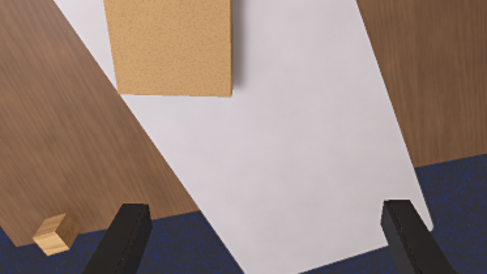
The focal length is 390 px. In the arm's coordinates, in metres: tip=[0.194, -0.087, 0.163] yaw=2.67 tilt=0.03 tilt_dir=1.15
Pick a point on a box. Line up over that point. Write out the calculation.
Box: at (169, 17)
Going straight down, the gripper lands at: (263, 18)
Gap right in the picture ≈ -0.078 m
Gap up in the picture ≈ 0.008 m
Picture right, in the arm's axes = (cos(yaw), sin(yaw)) = (cos(2.67), sin(2.67)) = (-0.891, 0.454)
Picture up, in the arm's axes = (-sin(yaw), cos(yaw)) = (-0.454, -0.891)
Move = gap right × picture right + gap up × picture up = -0.078 × (-0.891, 0.454) + 0.008 × (-0.454, -0.891) = (0.066, -0.043) m
New position = tip + move = (0.194, -0.087) + (0.066, -0.043) = (0.260, -0.130) m
Length of the move = √(0.066² + (-0.043)²) = 0.079 m
Lined up before the move (within 0.02 m)? 0.079 ≥ 0.02, so no
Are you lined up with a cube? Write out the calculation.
Cube: at (56, 234)
Going straight down, the gripper lands at: (263, 18)
Gap right in the picture ≈ -0.229 m
Gap up in the picture ≈ -0.230 m
Picture right, in the arm's axes = (cos(yaw), sin(yaw)) = (cos(2.67), sin(2.67)) = (-0.891, 0.454)
Picture up, in the arm's axes = (-sin(yaw), cos(yaw)) = (-0.454, -0.891)
Move = gap right × picture right + gap up × picture up = -0.229 × (-0.891, 0.454) + (-0.230) × (-0.454, -0.891) = (0.308, 0.101) m
New position = tip + move = (0.194, -0.087) + (0.308, 0.101) = (0.502, 0.014) m
Length of the move = √(0.308² + 0.101²) = 0.324 m
Lined up (within 0.02 m)? 0.324 ≥ 0.02, so no
